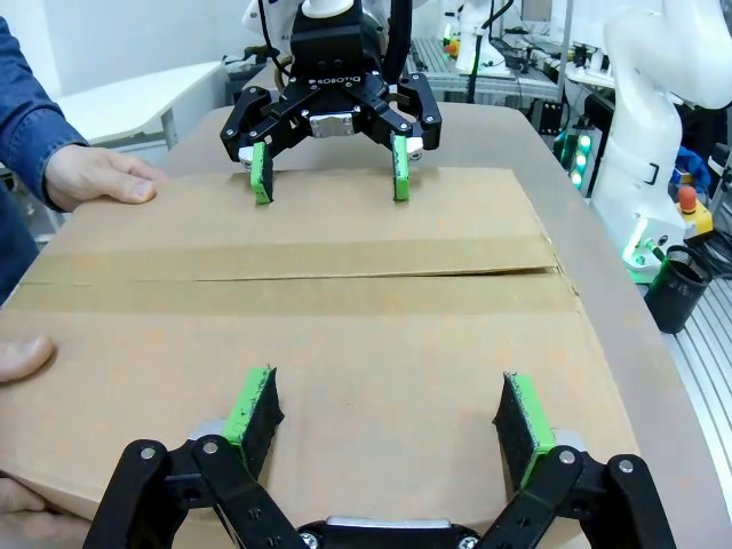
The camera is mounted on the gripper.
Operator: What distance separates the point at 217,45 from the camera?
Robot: ~239.8 cm.
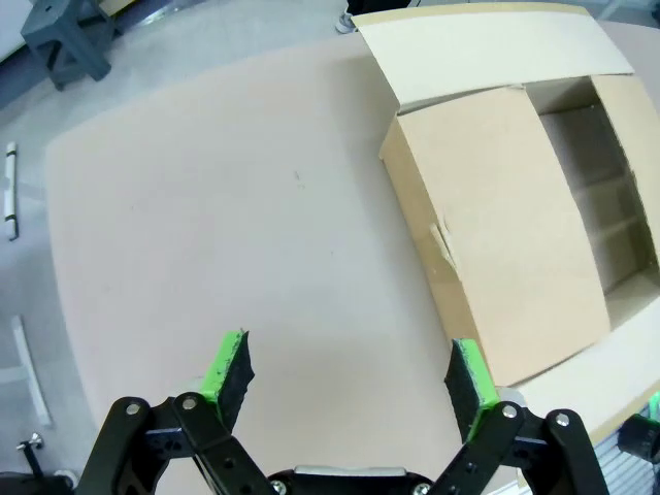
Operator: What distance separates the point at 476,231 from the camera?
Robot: ~27.9 cm.
